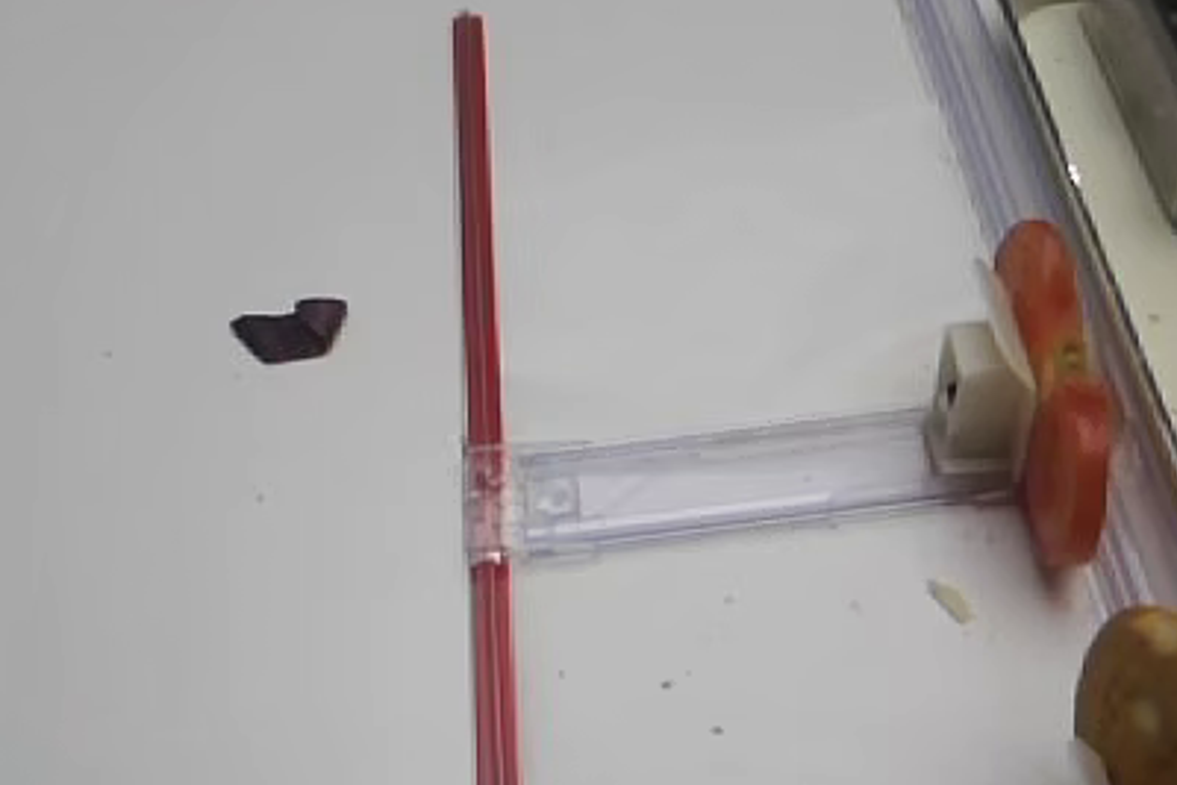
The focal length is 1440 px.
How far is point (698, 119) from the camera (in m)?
0.497
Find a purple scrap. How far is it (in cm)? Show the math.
Pixel: (292, 327)
Opposite edges: (241, 346), (344, 320)
Span in the image = sqrt((344 - 241)^2 + (346 - 320)^2) = 106 px
True span ≈ 3.3 cm
Depth = focal length * true span / span in the image = 1440 * 3.3 / 106 = 44.8 cm
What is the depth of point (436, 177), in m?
0.490
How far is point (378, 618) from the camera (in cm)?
39.2
